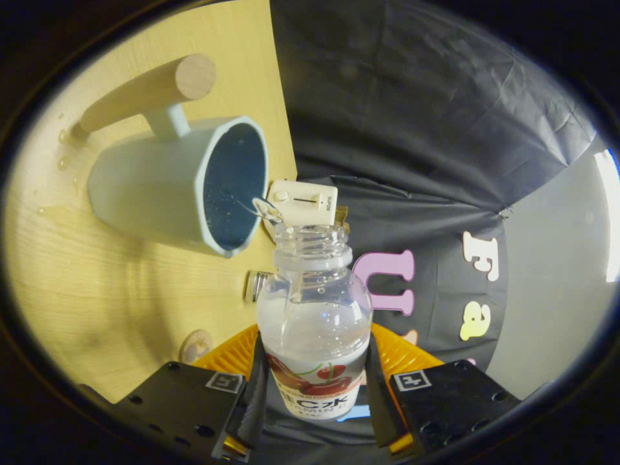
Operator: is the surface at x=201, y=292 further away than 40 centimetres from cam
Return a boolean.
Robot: false
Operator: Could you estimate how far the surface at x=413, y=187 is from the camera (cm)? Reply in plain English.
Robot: The surface at x=413, y=187 sits 107.8 centimetres from the camera.
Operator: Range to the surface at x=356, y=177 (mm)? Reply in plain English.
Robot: The range from the camera to the surface at x=356, y=177 is 1097 millimetres.
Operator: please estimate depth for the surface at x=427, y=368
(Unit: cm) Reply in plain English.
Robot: The camera is separated from the surface at x=427, y=368 by 6.3 centimetres.
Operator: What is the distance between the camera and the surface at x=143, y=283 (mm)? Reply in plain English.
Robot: From where the picture was taken, the surface at x=143, y=283 is about 121 millimetres away.
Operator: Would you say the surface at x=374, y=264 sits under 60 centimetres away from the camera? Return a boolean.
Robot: false
